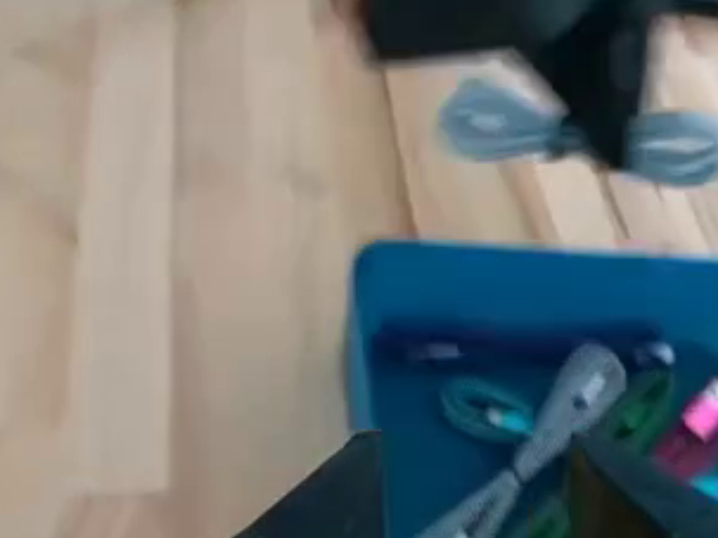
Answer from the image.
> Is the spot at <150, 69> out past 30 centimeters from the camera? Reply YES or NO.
YES.
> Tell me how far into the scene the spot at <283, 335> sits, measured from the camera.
Approximately 39.8 centimeters.
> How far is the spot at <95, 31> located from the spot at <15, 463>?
Approximately 28.7 centimeters.
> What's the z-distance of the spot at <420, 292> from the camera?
Approximately 38.8 centimeters.
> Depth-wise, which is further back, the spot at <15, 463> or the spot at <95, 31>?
The spot at <95, 31>.
